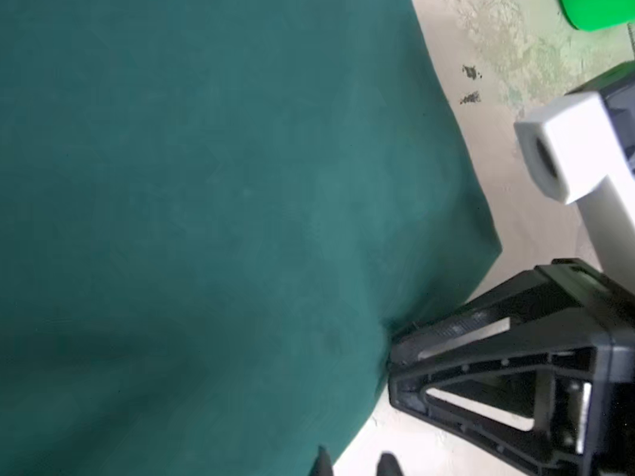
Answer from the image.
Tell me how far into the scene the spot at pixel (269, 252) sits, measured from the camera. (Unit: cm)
14.6 centimeters.
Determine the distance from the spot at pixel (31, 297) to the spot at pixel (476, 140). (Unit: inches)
9.7 inches.
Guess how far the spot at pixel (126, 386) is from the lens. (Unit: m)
0.124 meters.
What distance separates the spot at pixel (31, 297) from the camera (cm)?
11.2 centimeters.
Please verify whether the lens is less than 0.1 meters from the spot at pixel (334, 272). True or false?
False.
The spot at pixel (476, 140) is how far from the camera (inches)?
10.3 inches.
